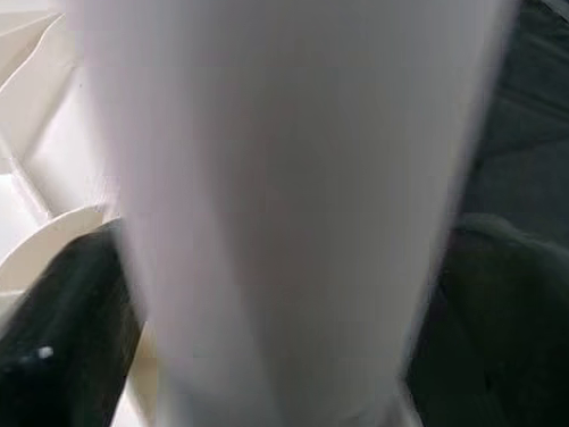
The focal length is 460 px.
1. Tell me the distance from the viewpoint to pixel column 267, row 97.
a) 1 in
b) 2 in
b
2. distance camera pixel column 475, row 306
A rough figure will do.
3 in
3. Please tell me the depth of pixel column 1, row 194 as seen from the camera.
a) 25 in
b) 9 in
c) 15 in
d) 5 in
b
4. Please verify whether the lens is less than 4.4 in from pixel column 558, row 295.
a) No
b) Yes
b
